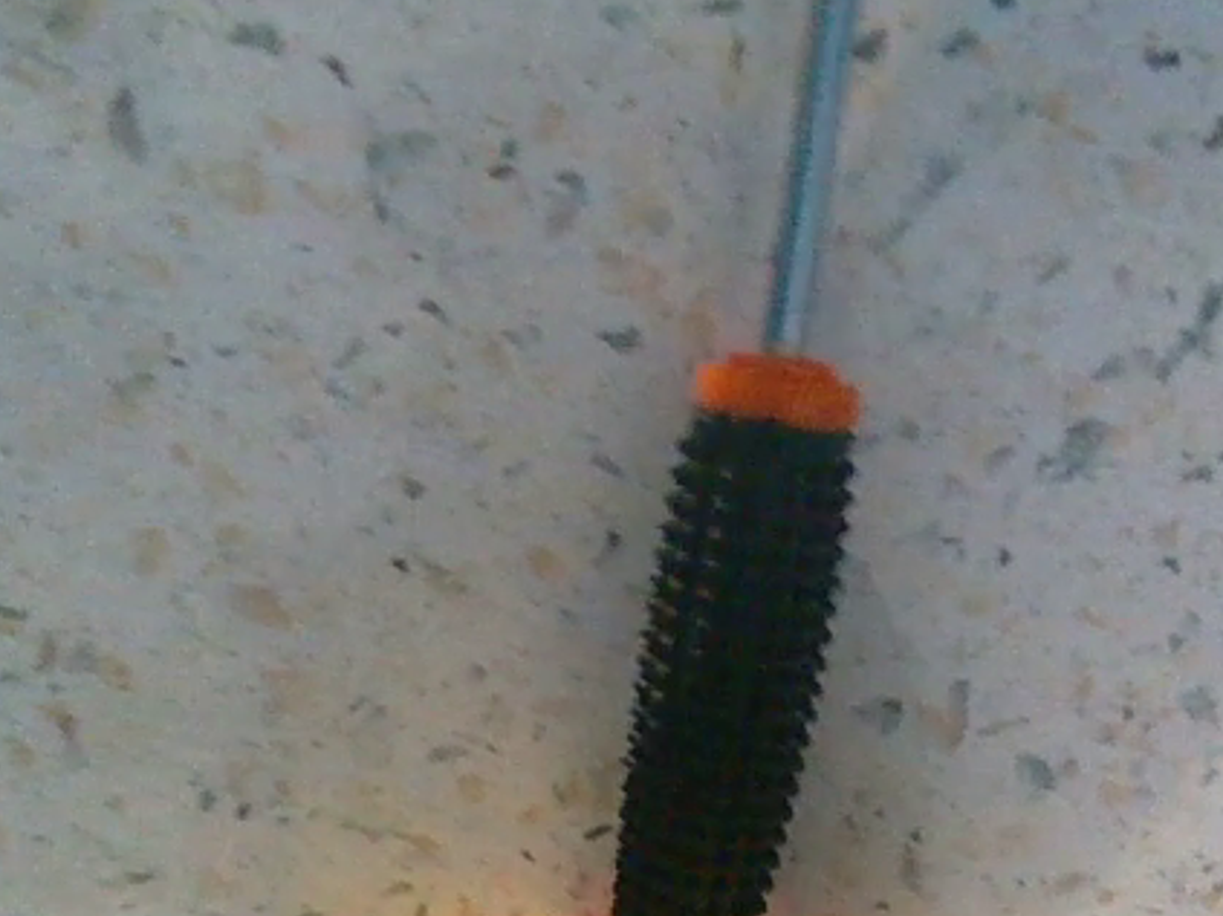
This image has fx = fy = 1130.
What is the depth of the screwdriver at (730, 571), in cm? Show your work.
Actual size ≈ 1.3 cm
Endpoints: (660, 559), (837, 591)
Apparent size = √((837 - 660)² + (591 - 559)²) = 180 px
Distance from the camera = focal length × actual size / apparent size = 1130 × 1.3 / 180 = 8.2 cm
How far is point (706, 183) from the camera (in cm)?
7.8
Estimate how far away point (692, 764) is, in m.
0.079
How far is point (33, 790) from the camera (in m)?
0.085
